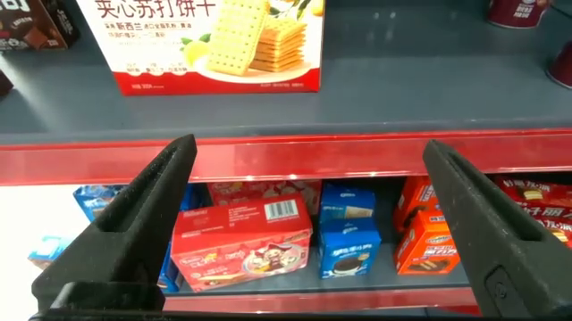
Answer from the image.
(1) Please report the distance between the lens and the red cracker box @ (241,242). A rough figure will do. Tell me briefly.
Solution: Around 0.47 meters.
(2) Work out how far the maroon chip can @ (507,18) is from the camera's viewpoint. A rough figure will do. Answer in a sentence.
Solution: It's about 0.39 meters away.
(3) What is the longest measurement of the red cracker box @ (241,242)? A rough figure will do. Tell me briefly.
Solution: Probably 0.23 meters.
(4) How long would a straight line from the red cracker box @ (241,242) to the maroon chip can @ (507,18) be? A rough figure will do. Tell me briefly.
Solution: About 0.50 meters, straight-line.
